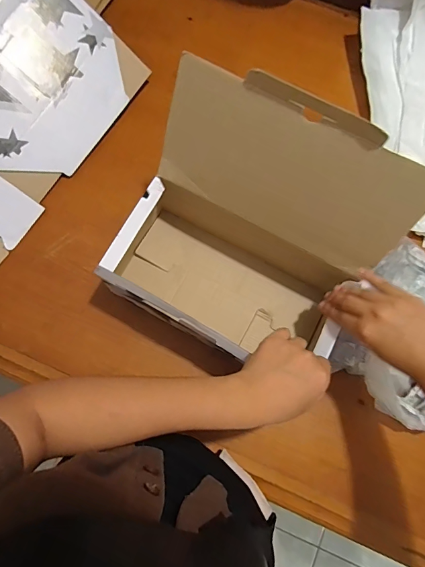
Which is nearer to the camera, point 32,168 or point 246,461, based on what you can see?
point 246,461

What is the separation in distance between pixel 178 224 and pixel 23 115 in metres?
0.271

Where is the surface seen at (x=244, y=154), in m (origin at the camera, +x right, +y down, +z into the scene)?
(0.035, -0.147, 0.431)

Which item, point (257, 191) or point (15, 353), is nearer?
point (257, 191)

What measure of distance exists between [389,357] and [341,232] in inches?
5.59

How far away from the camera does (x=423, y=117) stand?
23.39 inches

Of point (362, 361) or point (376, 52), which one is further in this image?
point (376, 52)

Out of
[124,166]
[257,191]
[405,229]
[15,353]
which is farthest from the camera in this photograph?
[124,166]

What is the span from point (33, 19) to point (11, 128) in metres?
0.152

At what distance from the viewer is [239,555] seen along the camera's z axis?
0.278 meters

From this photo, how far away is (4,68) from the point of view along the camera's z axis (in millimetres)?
506

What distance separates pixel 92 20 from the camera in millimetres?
543

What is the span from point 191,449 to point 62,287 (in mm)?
289

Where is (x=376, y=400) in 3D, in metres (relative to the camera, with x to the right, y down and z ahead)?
(0.205, 0.146, 0.483)

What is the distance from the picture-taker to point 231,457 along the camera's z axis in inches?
18.80

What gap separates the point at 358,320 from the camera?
15.69 inches

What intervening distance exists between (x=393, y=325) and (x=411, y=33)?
0.505 meters

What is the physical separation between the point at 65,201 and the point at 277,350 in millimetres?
394

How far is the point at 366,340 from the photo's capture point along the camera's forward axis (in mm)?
390

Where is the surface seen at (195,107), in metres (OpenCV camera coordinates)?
(-0.019, -0.189, 0.402)

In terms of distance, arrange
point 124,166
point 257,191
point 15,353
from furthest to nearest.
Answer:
point 124,166, point 15,353, point 257,191

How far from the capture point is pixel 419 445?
1.680 ft

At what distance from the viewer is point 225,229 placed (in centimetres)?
56.3
